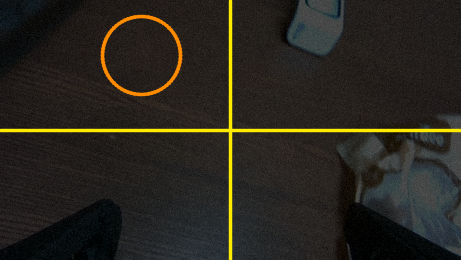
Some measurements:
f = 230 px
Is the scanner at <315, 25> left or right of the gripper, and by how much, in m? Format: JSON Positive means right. {"right_m": 0.145}
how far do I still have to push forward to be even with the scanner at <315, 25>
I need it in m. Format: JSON {"result_m": 0.372}
